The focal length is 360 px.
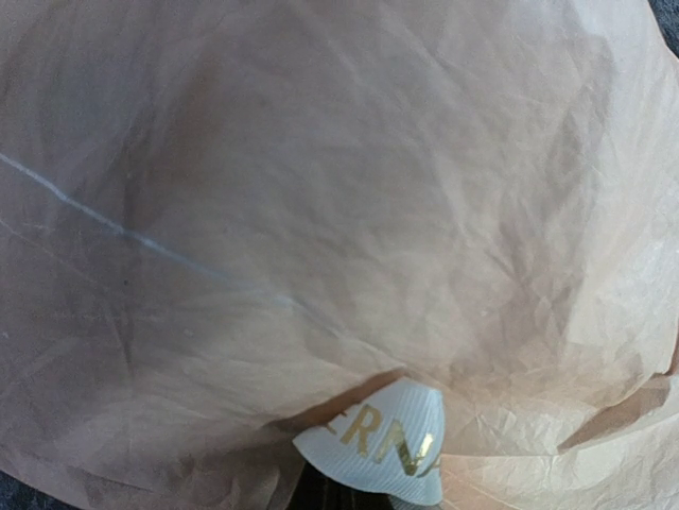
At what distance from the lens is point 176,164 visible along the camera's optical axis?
6.1 cm

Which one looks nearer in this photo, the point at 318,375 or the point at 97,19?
the point at 97,19

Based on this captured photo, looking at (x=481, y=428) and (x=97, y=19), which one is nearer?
(x=97, y=19)

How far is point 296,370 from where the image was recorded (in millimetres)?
76

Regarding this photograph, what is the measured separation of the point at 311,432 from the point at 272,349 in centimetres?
2.2

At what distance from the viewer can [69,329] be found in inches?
2.81

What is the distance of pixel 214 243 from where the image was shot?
0.066m

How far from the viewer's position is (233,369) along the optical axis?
7.5 centimetres

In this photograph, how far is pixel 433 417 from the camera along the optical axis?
0.222 ft

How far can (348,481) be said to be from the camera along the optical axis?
0.064 meters

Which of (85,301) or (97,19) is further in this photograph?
(85,301)

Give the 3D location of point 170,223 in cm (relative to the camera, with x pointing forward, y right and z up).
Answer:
(6.5, -3.1, 0.6)

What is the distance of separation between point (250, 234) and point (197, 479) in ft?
0.254

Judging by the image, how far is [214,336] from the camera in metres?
0.072

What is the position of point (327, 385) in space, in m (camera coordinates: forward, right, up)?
(0.078, -0.001, -0.029)

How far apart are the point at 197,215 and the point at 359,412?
0.051 m

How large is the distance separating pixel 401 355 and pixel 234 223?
1.73 inches
